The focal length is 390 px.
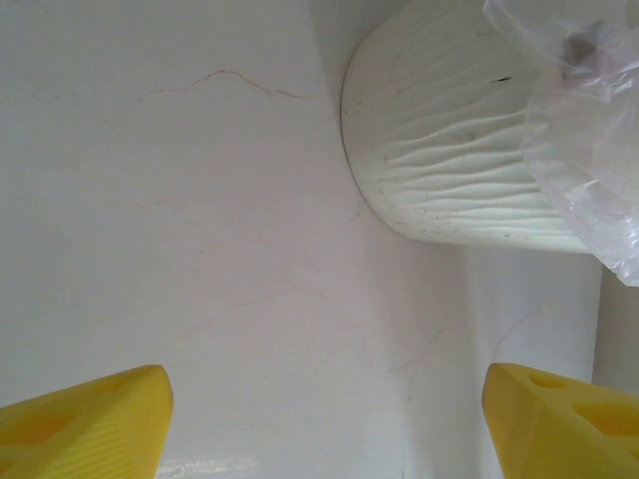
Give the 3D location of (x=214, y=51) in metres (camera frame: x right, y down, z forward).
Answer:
(-0.074, -0.131, 0.272)

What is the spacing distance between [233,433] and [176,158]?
0.638 ft

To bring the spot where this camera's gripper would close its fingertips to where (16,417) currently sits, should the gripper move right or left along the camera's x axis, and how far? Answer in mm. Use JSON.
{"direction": "left", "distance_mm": 55}

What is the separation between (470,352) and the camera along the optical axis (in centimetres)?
44.2

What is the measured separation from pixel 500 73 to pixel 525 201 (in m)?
0.074

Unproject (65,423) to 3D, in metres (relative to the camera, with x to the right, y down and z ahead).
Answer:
(-0.047, 0.034, 0.071)

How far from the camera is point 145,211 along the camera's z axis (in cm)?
24.5

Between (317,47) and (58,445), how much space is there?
326 millimetres

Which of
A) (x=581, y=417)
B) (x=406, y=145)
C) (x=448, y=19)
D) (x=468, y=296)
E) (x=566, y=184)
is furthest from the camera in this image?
(x=468, y=296)

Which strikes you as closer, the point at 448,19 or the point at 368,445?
the point at 448,19

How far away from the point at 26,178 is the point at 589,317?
0.754 meters

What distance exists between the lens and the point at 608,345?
2.216 feet

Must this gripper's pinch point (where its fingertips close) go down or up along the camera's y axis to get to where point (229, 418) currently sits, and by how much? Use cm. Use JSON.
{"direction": "down", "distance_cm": 9.2}

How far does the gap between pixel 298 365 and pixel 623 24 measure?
0.906 ft

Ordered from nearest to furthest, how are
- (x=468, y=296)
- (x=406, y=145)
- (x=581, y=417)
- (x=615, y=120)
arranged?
(x=581, y=417) → (x=615, y=120) → (x=406, y=145) → (x=468, y=296)

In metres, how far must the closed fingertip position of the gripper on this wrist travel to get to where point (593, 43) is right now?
0.170

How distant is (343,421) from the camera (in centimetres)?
33.4

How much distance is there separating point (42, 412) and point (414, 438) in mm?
384

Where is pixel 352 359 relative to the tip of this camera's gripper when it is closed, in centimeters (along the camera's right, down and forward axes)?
(2.7, 7.0, 24.7)

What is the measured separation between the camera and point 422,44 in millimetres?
261

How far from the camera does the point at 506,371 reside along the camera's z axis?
84 millimetres

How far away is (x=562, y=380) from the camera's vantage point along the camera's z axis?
0.079 metres

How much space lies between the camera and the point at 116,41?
236mm

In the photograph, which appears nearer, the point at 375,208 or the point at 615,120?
the point at 615,120

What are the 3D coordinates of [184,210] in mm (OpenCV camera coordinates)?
(-90, -19, 259)

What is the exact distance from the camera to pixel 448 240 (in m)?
0.324

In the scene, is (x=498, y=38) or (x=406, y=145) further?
(x=406, y=145)
